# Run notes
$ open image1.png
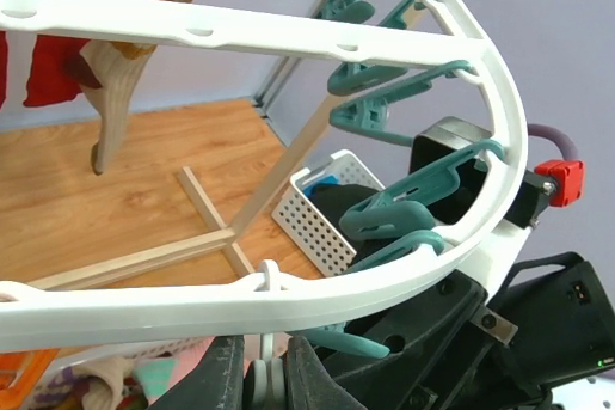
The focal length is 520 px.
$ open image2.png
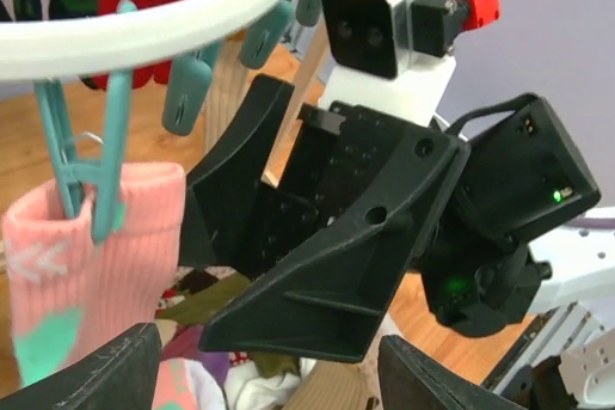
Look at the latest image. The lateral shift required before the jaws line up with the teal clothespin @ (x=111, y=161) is five centimetres to the left.
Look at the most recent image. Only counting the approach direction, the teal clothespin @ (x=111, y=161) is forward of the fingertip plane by five centimetres.
